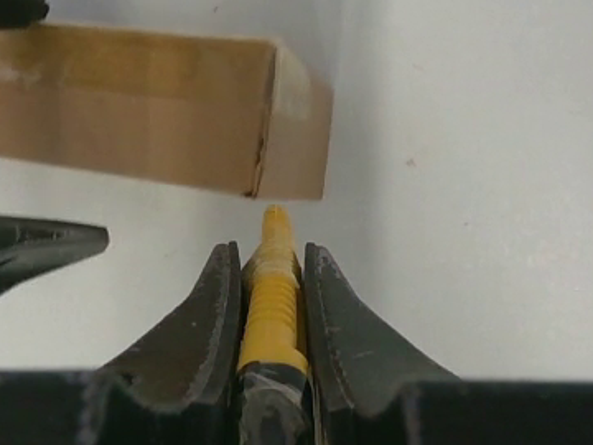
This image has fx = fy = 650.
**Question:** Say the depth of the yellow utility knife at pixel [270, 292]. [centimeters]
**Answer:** It's 11.6 cm away.

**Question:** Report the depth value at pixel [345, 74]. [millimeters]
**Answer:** Pixel [345, 74] sits about 296 mm away.

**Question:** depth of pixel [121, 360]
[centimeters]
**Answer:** I'd say 8.7 cm.

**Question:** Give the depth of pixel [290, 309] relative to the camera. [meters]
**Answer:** Looks like 0.111 m.

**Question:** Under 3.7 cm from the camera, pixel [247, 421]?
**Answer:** no

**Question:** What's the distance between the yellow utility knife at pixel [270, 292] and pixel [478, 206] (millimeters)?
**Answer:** Around 187 mm.

